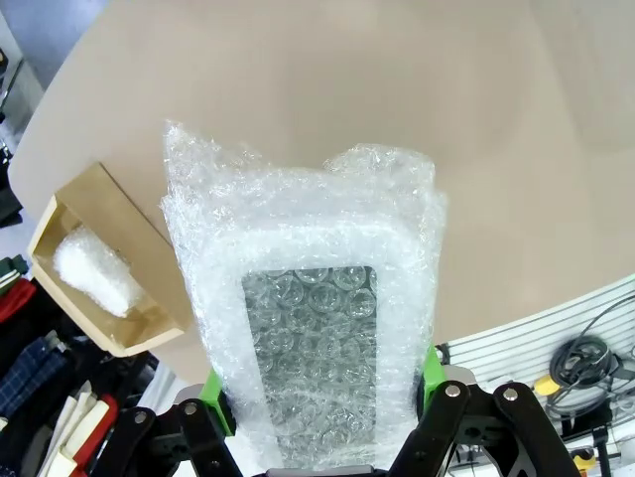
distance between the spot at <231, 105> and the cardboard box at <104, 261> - 30 cm.
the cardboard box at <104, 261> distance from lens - 46 cm.
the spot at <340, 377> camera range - 11 cm.
